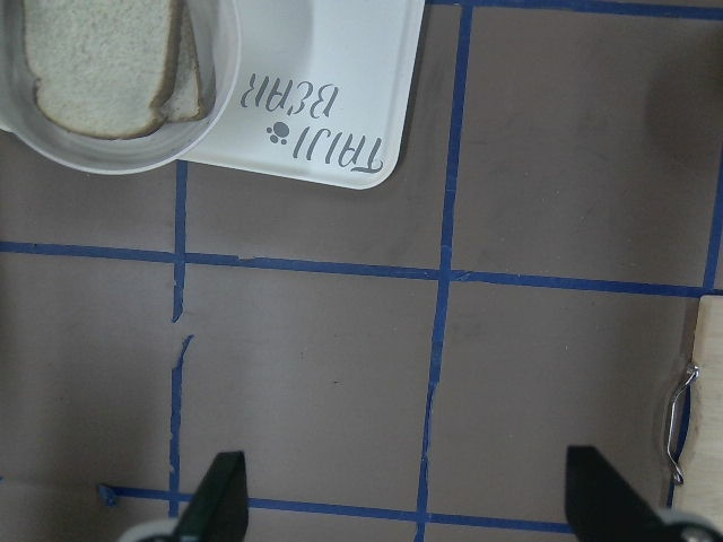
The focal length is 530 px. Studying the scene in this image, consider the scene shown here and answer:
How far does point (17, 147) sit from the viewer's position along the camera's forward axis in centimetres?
48.1

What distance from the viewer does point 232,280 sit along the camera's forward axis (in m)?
0.486

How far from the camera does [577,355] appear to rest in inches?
19.11

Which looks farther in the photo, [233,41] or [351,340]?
[351,340]

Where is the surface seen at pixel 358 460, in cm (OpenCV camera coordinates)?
(-0.5, 18.2, 50.7)

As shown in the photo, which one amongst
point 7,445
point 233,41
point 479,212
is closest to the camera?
point 233,41

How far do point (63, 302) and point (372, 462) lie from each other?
33.0 centimetres

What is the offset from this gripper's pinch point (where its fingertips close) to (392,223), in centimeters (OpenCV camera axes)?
(1.4, -10.1, 31.6)

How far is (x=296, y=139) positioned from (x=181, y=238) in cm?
14.0

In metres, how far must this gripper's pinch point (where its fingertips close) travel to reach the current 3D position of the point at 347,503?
0.392

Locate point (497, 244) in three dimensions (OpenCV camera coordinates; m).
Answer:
(0.121, -0.024, 0.475)

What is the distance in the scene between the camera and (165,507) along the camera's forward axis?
51.9 cm

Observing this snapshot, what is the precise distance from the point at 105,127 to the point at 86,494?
0.361 metres

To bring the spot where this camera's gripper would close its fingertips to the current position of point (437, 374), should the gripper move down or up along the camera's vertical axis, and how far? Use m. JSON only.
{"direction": "down", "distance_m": 0.039}

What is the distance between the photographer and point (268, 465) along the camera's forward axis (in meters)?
0.509

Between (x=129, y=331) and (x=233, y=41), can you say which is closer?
(x=233, y=41)

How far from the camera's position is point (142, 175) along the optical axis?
0.478m

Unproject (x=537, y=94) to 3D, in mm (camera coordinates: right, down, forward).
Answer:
(151, -154, 457)

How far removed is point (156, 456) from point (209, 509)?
449 mm

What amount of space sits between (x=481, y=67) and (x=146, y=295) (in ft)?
1.200

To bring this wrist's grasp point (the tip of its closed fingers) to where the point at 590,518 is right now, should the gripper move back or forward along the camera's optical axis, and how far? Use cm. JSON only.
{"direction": "back", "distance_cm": 3.1}

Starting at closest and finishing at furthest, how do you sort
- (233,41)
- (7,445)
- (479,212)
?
(233,41)
(479,212)
(7,445)

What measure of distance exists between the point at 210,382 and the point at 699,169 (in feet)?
1.583

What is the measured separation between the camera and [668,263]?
47.1 centimetres

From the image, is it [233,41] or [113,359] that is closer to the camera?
[233,41]

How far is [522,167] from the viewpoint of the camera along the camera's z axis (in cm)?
46.5

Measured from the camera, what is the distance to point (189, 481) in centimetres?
51.3
